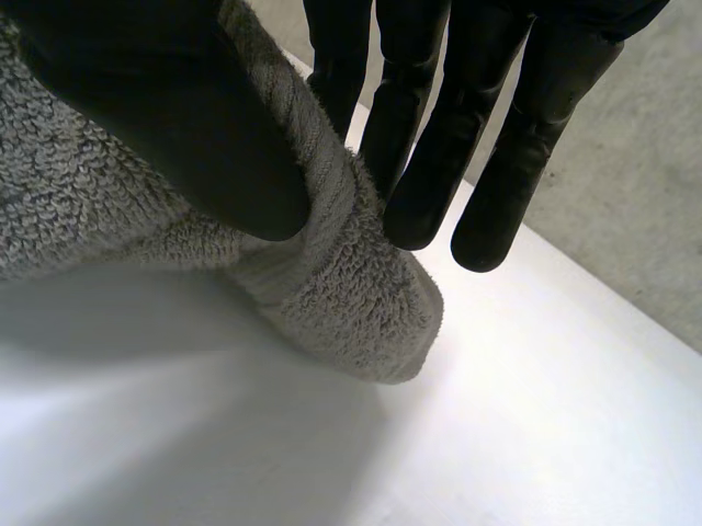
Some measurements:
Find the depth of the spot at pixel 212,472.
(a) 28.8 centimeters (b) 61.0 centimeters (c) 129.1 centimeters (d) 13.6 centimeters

d

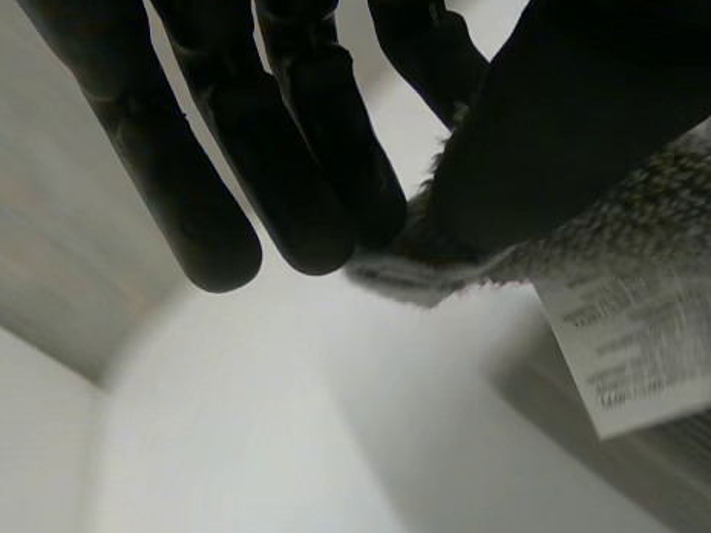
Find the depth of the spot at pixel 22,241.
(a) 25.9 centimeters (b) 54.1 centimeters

b

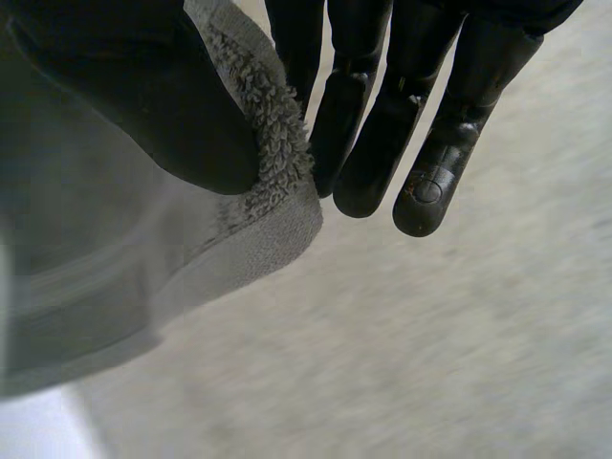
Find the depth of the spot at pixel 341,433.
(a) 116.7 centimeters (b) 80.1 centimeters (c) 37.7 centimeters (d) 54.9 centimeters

d

